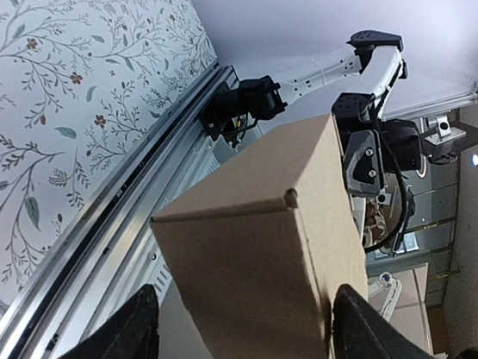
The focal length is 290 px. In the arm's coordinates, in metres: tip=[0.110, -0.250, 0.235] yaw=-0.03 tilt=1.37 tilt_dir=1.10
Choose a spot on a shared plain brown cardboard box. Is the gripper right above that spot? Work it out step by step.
Shared plain brown cardboard box: at (260, 244)
Spot straight below the gripper: (231, 302)
Offset right in the picture ≈ -0.024 m (as if seen from straight overhead; perspective puts the point's pixel right of the landing spot)
Offset up in the picture ≈ 0.012 m
Picture right, in the arm's axes = (cos(yaw), sin(yaw)) = (cos(-0.03), sin(-0.03)) = (1.000, -0.030)
Picture up, in the arm's axes = (-sin(yaw), cos(yaw)) = (0.030, 1.000)
Move = offset right × picture right + offset up × picture up = -0.024 × (1.000, -0.030) + 0.012 × (0.030, 1.000) = (-0.024, 0.013) m
Goal = tip + move = (0.110, -0.250) + (-0.024, 0.013) = (0.086, -0.237) m
Length of the move = √((-0.024)² + 0.013²) = 0.027 m
Lined up (within 0.02 m)? 0.027 ≥ 0.02, so no
